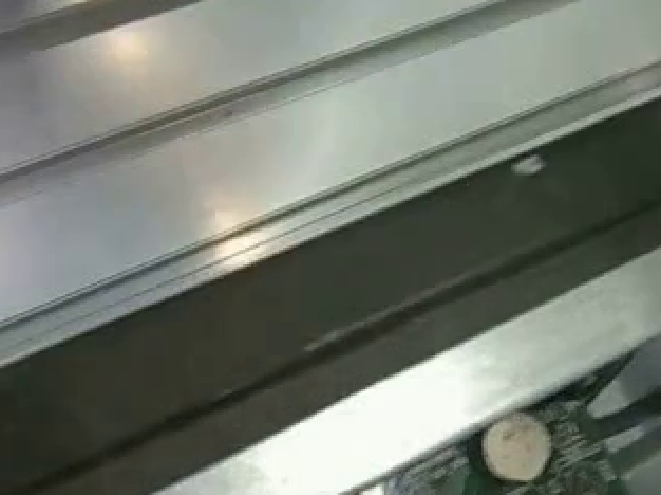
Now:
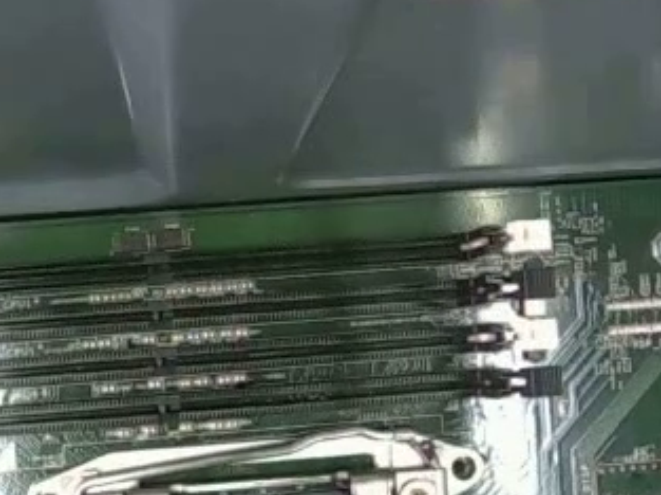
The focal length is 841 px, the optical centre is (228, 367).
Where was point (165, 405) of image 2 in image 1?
out of view
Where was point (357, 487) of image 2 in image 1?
out of view
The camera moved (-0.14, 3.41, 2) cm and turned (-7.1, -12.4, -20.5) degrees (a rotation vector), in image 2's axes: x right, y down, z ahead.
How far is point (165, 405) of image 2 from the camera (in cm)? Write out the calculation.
Match in image 1: out of view, so can't triangulate
Depth ≈ 18.9 cm
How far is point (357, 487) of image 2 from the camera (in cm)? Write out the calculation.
Match in image 1: out of view, so can't triangulate
Depth ≈ 18.5 cm
